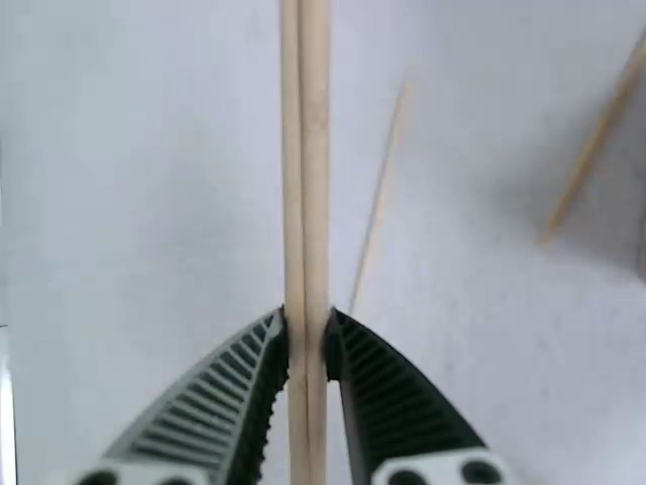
the spot at (516,317) observed depth:
26.2 cm
the spot at (80,336) observed depth:
39.6 cm
the spot at (393,308) observed depth:
29.0 cm
the spot at (380,221) observed depth:
29.0 cm
